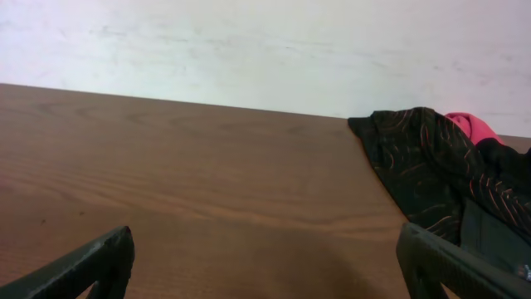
How far is it, along the gripper's heading, from the fingertips to the jersey at (423, 166)? No need to be exact.
Answer:
30 cm.
Sideways move to line up with the jersey at (423, 166), please. No need to be exact.
Answer:
Right by 25 cm.
